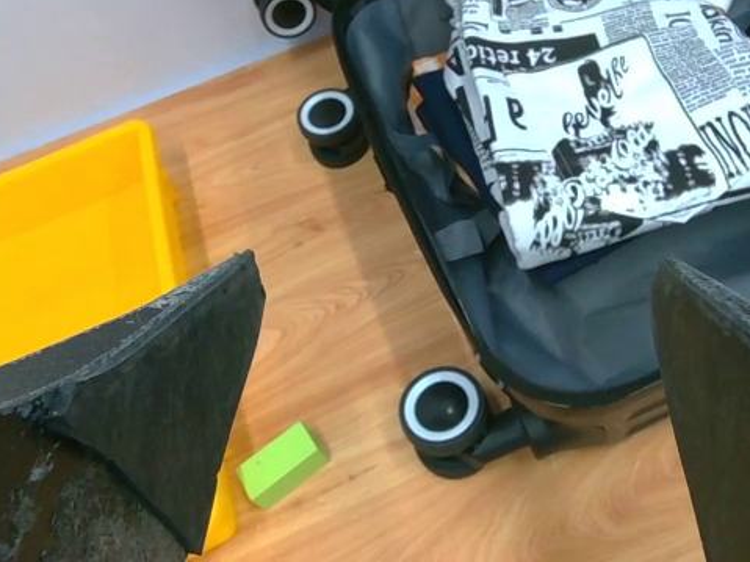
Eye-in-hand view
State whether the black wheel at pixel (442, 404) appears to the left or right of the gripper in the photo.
left

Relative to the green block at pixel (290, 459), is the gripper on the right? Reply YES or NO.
YES

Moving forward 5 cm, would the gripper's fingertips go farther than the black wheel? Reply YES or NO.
NO

